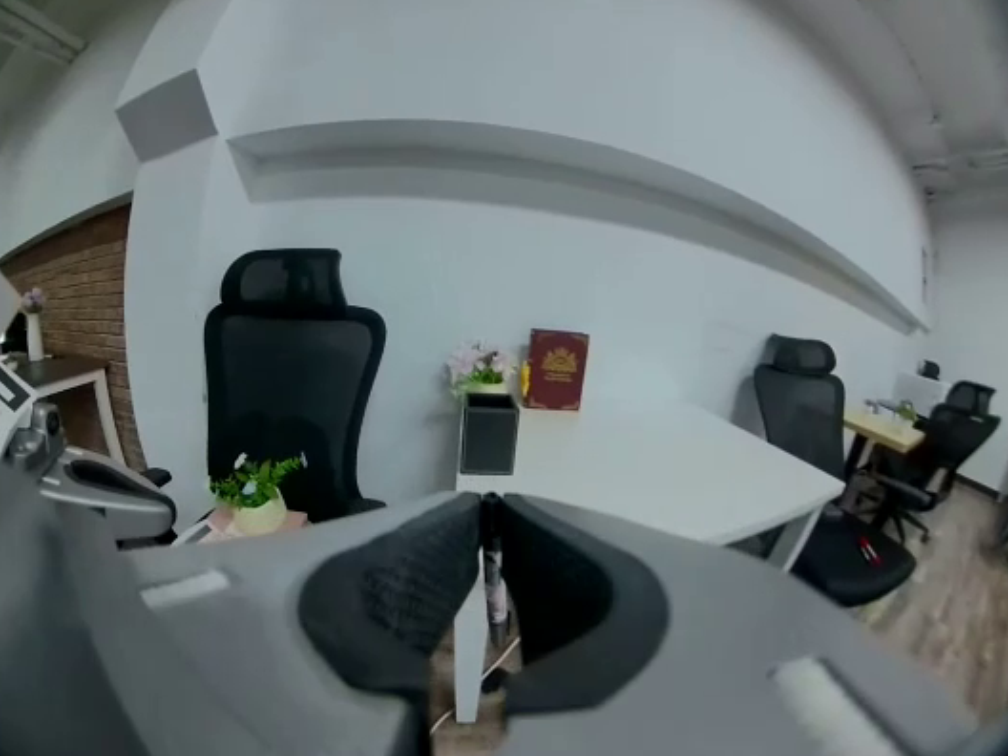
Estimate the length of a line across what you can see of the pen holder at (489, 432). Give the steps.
Physical span ~ 8.6 cm
Edge pixels: (460, 432), (515, 435)
Span in pixels = sqrt((515 - 460)**2 + (435 - 432)**2) = 55 px
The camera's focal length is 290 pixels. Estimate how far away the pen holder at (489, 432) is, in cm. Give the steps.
Distance from the camera = focal length * physical span / span in pixels = 290 * 8.6 / 55 = 45.3 cm
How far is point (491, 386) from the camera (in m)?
0.725
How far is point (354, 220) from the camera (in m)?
0.745
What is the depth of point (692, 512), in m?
0.352
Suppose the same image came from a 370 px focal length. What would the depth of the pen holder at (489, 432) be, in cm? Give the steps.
Distance from the camera = focal length * physical span / span in pixels = 370 * 8.6 / 55 = 57.9 cm
